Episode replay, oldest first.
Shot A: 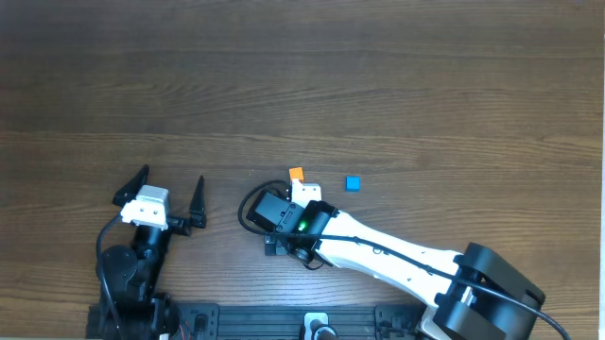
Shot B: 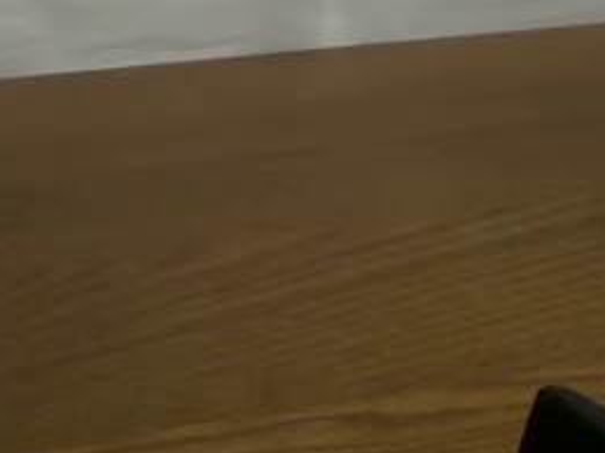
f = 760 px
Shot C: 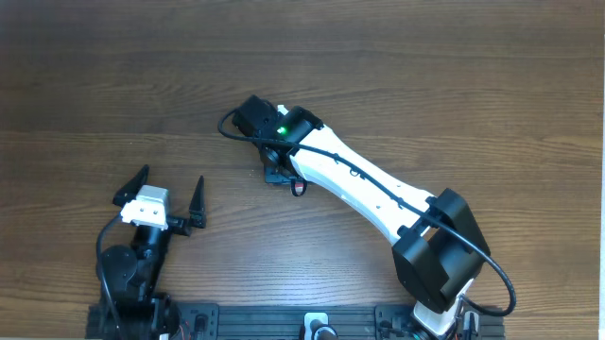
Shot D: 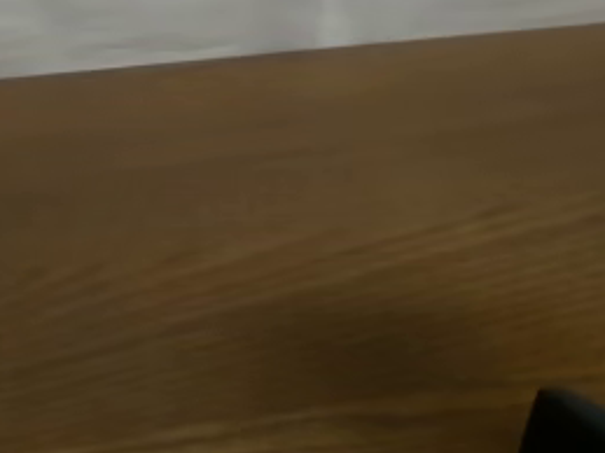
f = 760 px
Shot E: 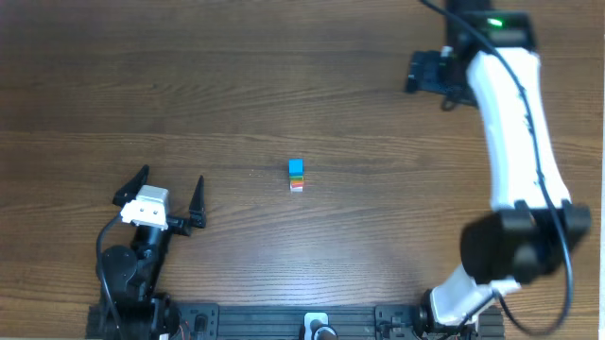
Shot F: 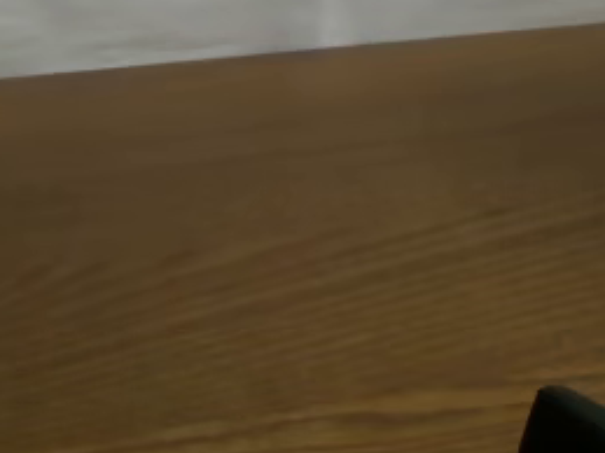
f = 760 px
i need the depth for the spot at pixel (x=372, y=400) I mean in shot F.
0.344 m
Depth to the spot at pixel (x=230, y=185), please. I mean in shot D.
0.481 m
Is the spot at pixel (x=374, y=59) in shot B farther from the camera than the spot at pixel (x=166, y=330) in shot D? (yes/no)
Yes
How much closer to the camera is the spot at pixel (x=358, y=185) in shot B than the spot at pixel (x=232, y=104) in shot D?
0.087 m
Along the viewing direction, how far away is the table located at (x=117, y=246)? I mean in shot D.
0.419 m
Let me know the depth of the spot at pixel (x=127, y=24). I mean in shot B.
0.609 m
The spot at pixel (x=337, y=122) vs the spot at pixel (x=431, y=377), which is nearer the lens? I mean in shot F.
The spot at pixel (x=431, y=377)
